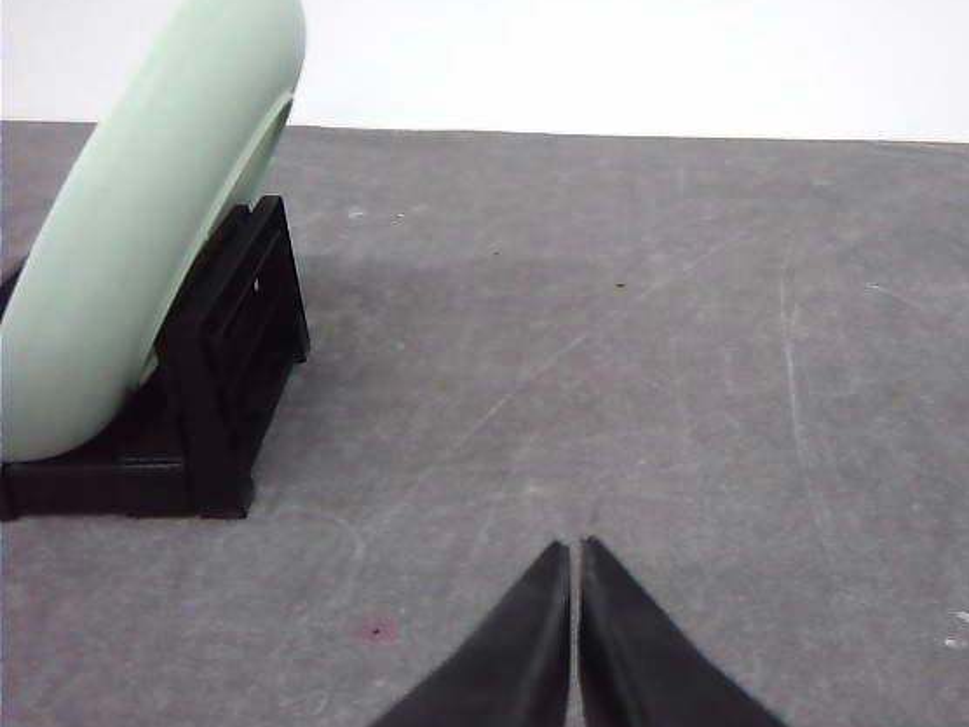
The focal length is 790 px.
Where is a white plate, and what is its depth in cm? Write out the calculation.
Pixel: (183, 145)
Edge pixels: (71, 169), (199, 245)
Apparent size = √((199 − 71)² + (245 − 169)²) = 149 px
Real size ≈ 4.0 cm
Distance from the camera = focal length × real size ÷ apparent size = 790 × 4.0 ÷ 149 = 21.2 cm
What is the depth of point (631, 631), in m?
0.091
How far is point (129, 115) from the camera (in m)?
0.198
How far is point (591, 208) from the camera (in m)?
0.550
